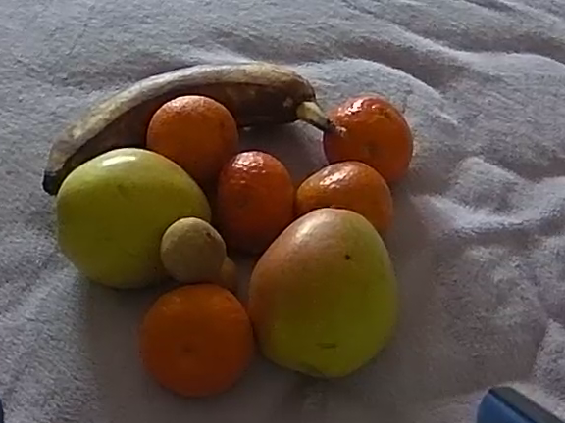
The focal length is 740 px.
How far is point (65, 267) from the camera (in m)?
0.355
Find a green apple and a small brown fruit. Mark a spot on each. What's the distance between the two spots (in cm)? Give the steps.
Green apple: pixel (128, 217), depth ≈ 31.5 cm
Small brown fruit: pixel (191, 252), depth ≈ 30.3 cm
Offset across the image ≈ 3.2 cm
Depth offset = 31.5 − 30.3 = 1.2 cm
Distance = √(offset across the image² + depth offset²) = √(3.2² + 1.2²) = 3.4 cm
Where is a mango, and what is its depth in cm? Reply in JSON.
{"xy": [325, 294], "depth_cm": 29.1}
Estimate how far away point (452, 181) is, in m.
0.400
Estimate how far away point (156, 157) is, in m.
0.334
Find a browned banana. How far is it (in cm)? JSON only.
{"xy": [209, 81], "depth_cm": 39.6}
